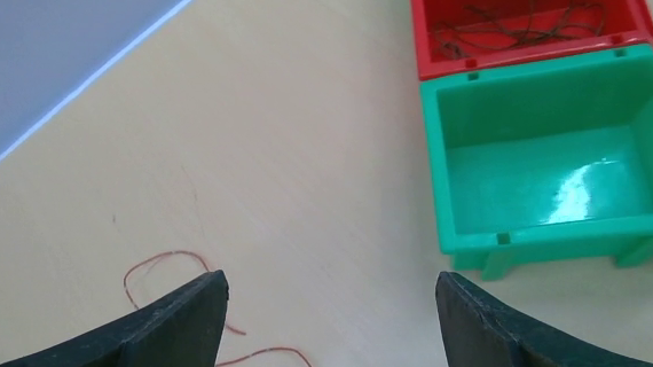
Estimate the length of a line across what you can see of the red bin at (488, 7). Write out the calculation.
Real size ≈ 17.1 cm
Opposite edges: (412, 15), (646, 3)
Size in pixels = √((646 − 412)² + (15 − 3)²) = 234 px
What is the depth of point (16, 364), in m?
0.08
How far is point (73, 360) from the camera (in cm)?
7.7
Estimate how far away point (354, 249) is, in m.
0.35
